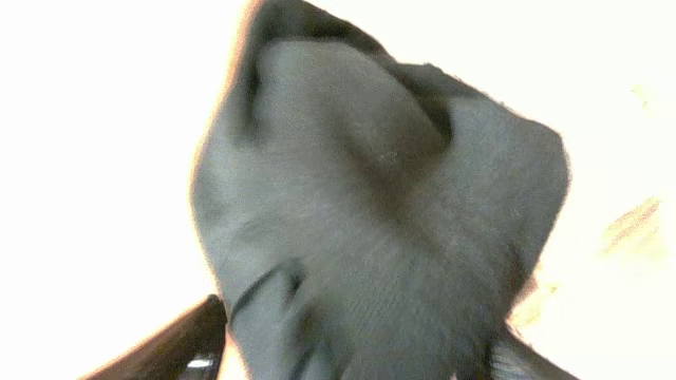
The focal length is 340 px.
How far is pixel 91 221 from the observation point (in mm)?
323

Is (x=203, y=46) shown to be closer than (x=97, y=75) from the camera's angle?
No

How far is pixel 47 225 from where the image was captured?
0.985 feet

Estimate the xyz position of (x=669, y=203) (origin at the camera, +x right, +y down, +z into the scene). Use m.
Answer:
(0.167, 0.007, 0.170)

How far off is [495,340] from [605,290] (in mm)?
165

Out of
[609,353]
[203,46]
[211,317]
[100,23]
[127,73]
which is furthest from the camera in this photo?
[203,46]

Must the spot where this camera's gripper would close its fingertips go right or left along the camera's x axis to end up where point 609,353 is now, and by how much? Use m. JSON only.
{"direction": "right", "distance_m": 0.147}

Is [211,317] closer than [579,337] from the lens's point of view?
Yes

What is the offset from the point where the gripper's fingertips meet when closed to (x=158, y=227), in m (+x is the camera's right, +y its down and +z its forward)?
(-0.186, 0.006, 0.267)

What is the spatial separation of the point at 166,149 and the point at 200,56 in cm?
9.3

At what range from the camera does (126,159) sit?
1.007 feet

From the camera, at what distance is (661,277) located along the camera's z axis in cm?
17.0

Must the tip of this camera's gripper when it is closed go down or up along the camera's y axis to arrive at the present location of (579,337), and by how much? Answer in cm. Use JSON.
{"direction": "down", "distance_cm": 4.9}

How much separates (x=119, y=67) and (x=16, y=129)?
84 millimetres

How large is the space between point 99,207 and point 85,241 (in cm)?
4.2

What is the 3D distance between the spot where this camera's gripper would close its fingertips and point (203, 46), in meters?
0.274

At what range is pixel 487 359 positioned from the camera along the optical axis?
6.9 cm

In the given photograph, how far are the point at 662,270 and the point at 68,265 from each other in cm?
45.9

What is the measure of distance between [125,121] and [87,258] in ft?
0.509

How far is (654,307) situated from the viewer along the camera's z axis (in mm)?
172

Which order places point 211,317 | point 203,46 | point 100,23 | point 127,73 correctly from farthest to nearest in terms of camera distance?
point 203,46
point 127,73
point 100,23
point 211,317

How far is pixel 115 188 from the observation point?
317 millimetres

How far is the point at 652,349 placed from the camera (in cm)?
17.1

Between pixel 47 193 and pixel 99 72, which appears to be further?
pixel 47 193

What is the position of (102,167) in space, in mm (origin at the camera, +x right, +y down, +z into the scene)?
(-204, -19, 299)

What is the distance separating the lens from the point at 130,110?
283 mm

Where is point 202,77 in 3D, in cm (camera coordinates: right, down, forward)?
(-11.8, -9.9, 30.4)
